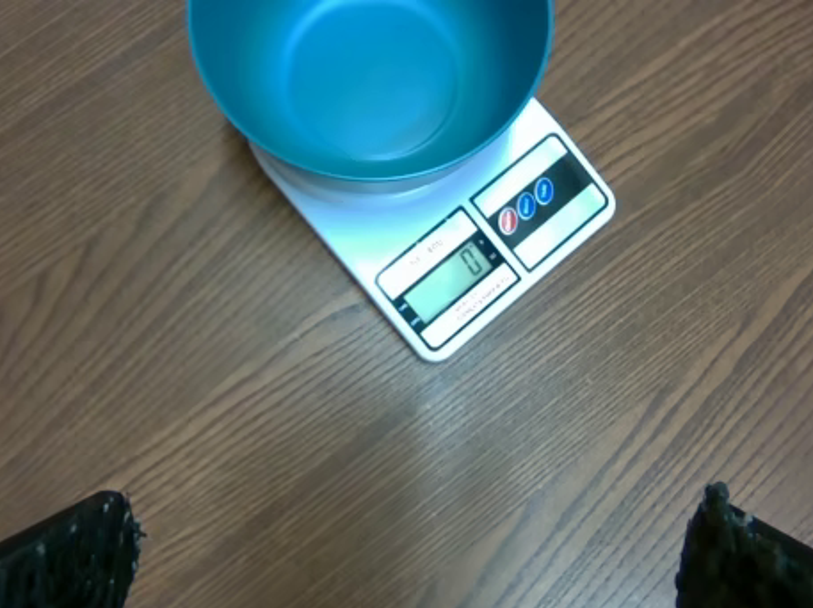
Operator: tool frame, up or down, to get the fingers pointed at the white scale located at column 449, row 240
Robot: Move down.
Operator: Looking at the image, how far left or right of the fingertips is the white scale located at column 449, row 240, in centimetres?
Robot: Should be 1.7 centimetres right.
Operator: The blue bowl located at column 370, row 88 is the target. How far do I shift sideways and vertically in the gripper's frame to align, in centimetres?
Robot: It's 2.7 centimetres left and 4.8 centimetres up in the gripper's frame.
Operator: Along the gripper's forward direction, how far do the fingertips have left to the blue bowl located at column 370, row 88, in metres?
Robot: Around 0.278 metres forward.
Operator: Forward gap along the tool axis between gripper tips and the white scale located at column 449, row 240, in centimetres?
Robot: The white scale located at column 449, row 240 is 25.1 centimetres ahead.
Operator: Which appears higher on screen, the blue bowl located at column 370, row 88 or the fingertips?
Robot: In the picture, the blue bowl located at column 370, row 88 appears higher than the fingertips.
